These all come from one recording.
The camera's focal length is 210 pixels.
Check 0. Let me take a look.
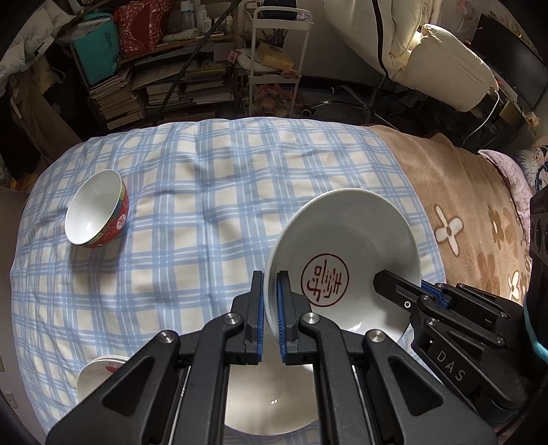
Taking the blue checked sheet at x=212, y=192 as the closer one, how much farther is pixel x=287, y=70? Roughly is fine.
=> 31 cm
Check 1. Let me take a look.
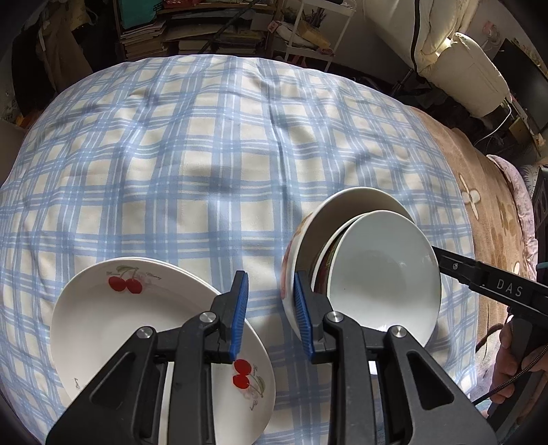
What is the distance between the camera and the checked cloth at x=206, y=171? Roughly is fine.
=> 18 cm
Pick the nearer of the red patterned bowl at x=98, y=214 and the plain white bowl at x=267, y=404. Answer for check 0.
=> the plain white bowl
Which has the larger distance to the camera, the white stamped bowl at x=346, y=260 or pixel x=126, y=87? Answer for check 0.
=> pixel x=126, y=87
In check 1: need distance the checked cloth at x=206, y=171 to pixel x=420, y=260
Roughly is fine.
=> 20 cm
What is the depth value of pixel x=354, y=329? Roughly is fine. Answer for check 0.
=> 14 cm
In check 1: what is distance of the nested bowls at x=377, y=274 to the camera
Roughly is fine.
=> 14 cm
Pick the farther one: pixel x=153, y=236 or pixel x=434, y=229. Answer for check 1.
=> pixel x=434, y=229
